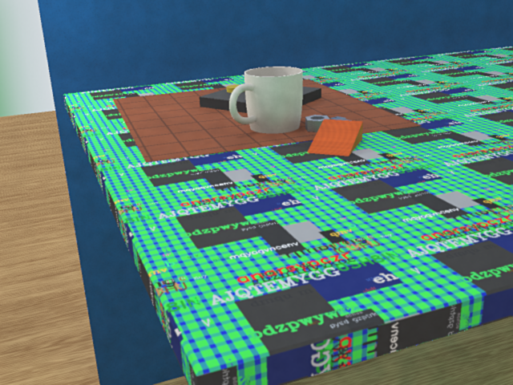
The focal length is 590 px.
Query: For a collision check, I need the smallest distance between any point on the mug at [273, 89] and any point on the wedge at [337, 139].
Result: approximately 0.05 metres
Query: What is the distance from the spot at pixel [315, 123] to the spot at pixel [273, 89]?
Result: approximately 0.08 metres
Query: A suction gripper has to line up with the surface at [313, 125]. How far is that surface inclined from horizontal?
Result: approximately 90 degrees
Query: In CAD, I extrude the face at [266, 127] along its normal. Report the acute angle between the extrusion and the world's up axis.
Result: approximately 81 degrees
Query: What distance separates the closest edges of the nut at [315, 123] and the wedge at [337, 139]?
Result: approximately 0.02 metres
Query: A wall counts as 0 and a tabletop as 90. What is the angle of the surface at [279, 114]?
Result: approximately 5 degrees
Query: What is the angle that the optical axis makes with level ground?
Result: approximately 21 degrees
